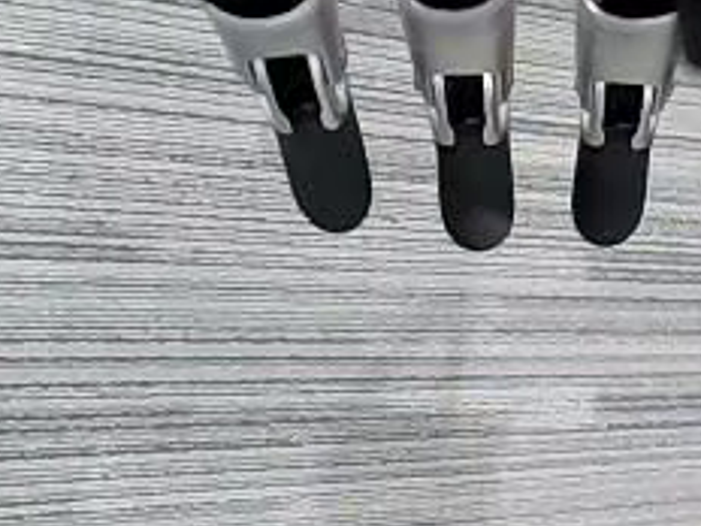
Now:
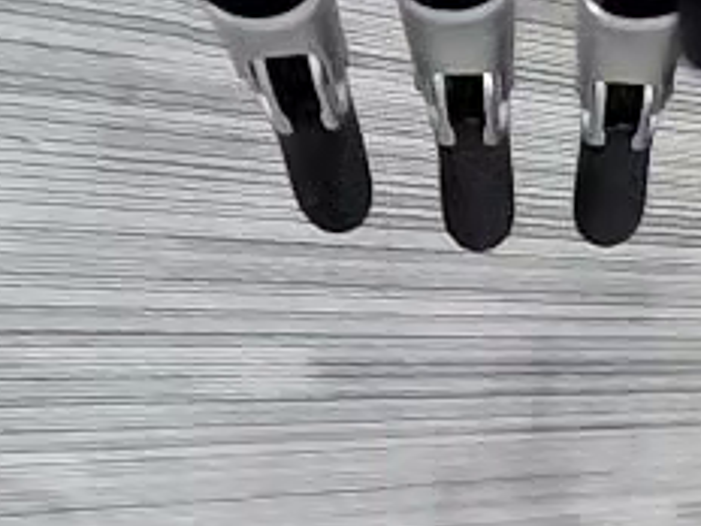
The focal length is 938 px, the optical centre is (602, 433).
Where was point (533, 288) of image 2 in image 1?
out of view
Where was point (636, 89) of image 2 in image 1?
on the gripper
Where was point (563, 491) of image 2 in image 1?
out of view
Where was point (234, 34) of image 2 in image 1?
on the gripper
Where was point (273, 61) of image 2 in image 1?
on the gripper
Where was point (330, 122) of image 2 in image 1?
on the gripper
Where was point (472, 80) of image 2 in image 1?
on the gripper
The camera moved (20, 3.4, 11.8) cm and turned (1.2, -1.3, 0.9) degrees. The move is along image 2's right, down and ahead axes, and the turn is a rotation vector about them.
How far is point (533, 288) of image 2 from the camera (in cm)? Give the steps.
In image 1: out of view, so can't triangulate
Depth ~ 68.0 cm
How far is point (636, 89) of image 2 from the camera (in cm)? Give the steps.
In image 1: it moves with the camera, so can't triangulate
Depth ~ 14.6 cm
